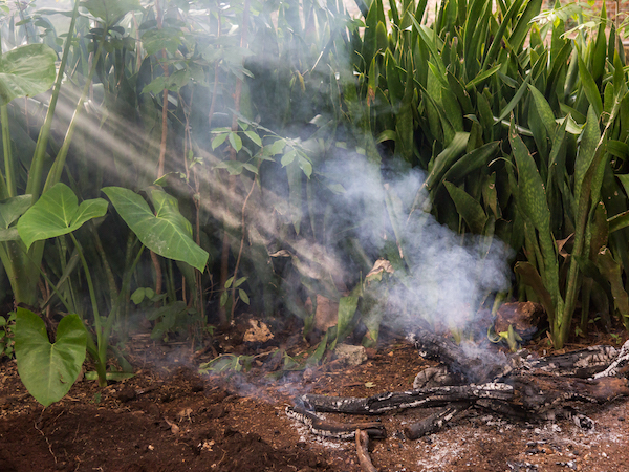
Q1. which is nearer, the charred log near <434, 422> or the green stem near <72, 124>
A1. The charred log.

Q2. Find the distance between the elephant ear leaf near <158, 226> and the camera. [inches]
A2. 57.7 in.

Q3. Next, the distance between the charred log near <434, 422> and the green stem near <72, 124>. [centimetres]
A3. 128.2 cm.

